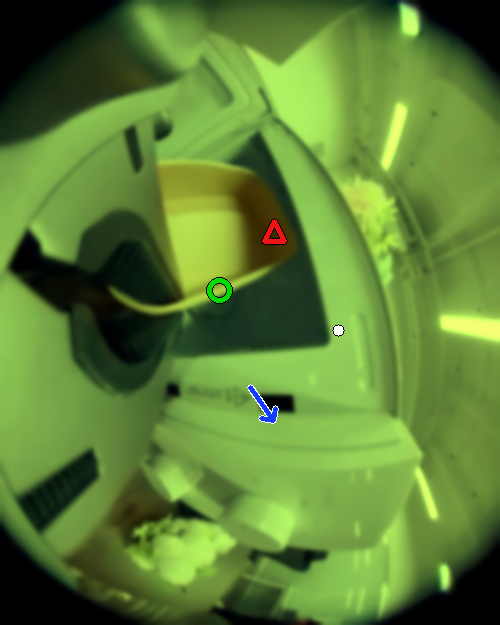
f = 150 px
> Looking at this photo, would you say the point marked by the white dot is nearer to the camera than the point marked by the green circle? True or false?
true
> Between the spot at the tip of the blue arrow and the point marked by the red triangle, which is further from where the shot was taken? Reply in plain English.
Farther: the point marked by the red triangle
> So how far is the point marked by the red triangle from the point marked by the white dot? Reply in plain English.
roughly 13 cm
